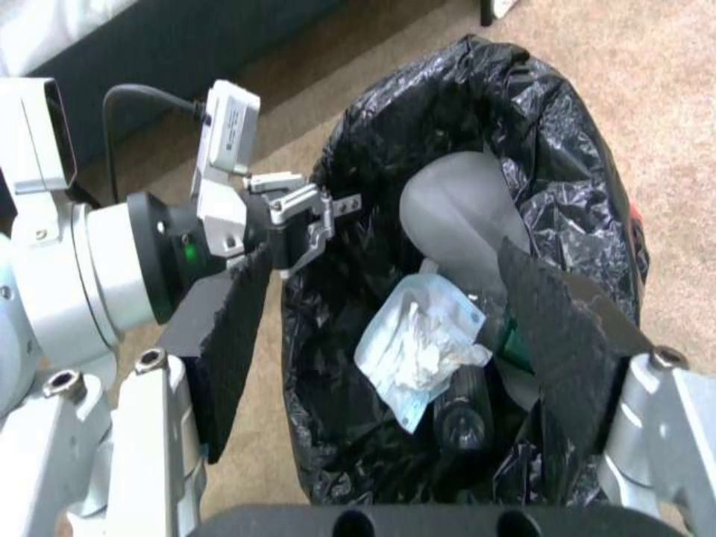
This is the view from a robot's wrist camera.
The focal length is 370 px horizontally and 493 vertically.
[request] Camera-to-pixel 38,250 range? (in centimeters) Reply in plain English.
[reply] Close to 21.6 cm.
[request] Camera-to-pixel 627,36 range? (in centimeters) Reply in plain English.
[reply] Close to 68.5 cm.
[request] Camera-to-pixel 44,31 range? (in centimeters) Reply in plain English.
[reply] Close to 59.2 cm.
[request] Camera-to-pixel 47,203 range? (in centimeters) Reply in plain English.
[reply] Close to 21.7 cm.
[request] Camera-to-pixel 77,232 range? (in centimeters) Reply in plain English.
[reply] Close to 22.6 cm.
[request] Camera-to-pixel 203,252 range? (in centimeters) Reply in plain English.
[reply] Close to 25.5 cm.
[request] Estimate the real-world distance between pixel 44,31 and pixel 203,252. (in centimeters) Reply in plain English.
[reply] It comes to 59.4 cm.
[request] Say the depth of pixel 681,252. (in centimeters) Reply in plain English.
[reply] Maybe 51.5 cm.
